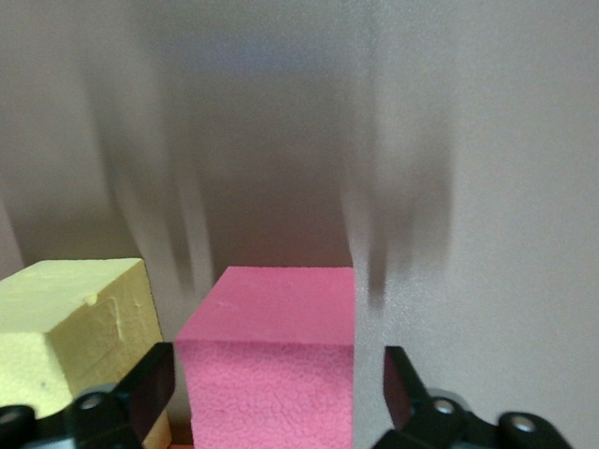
I need the actual distance from the red block at pixel (x=272, y=375) to the point at (x=242, y=293), not the on-screen one. Answer in m.
0.040
What's the range from the camera to the red block at pixel (x=272, y=375), in m?
0.118
Who's farther from the camera here, the point at (x=167, y=430) or the point at (x=571, y=304)?
point at (x=167, y=430)
Is the point at (x=307, y=255) nearer the camera than the point at (x=504, y=47), or is it the reverse?
point at (x=504, y=47)
The point at (x=504, y=47) is how far from the point at (x=404, y=133), in m?
0.046
how far away is the point at (x=242, y=293) from the camera in this shot
Answer in m.
0.148
Between the point at (x=571, y=304) and the point at (x=167, y=430), what's the distance, in m?
0.224
distance camera the point at (x=113, y=191)
Answer in m.
0.170
